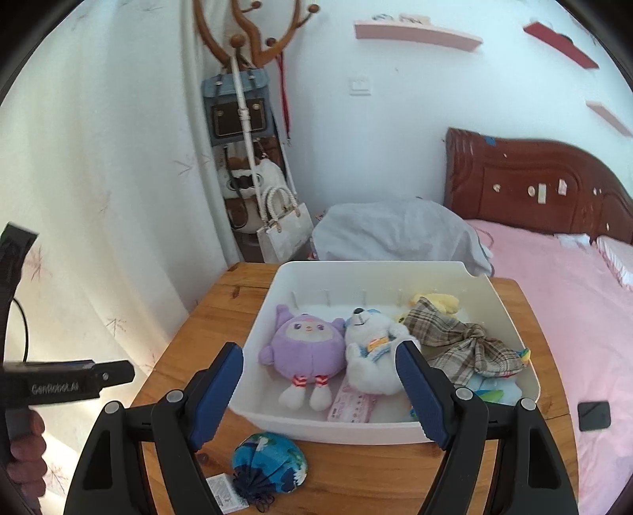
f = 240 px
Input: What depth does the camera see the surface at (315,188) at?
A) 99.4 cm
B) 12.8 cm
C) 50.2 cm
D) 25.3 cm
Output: A
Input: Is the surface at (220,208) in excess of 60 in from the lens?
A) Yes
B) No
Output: B
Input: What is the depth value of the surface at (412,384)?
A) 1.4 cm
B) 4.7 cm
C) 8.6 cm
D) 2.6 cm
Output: C
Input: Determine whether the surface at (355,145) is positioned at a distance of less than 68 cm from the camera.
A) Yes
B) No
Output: B
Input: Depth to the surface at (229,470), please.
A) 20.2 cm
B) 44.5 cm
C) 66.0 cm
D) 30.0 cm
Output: A
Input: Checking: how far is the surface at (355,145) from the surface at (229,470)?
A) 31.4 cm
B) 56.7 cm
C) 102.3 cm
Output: C
